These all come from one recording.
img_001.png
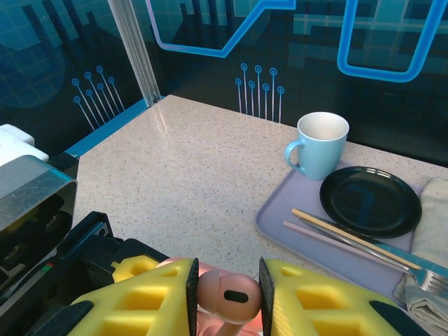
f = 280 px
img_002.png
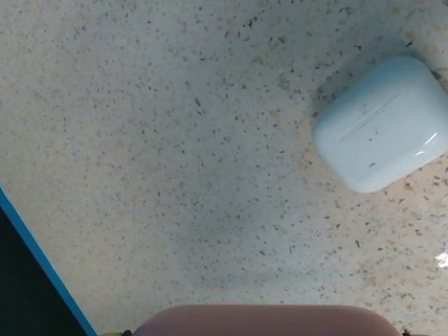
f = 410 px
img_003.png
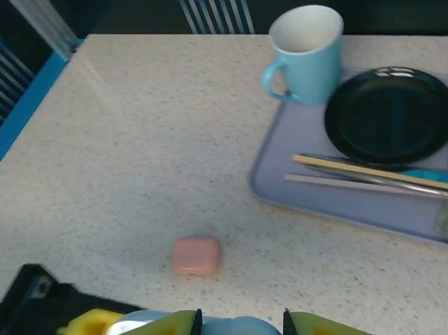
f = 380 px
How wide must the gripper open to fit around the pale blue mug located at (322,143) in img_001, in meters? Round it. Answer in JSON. {"estimate_m": 0.08}
